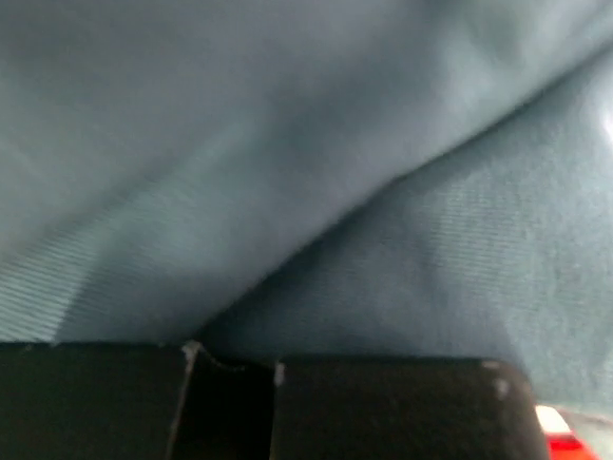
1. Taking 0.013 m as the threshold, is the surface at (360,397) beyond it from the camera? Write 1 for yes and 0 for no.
1
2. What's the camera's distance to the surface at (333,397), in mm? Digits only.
32
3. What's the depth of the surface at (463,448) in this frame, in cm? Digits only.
2.9
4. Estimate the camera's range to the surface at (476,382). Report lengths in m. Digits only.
0.032
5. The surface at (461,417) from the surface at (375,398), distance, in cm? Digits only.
0.6
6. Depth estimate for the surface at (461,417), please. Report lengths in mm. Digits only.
31
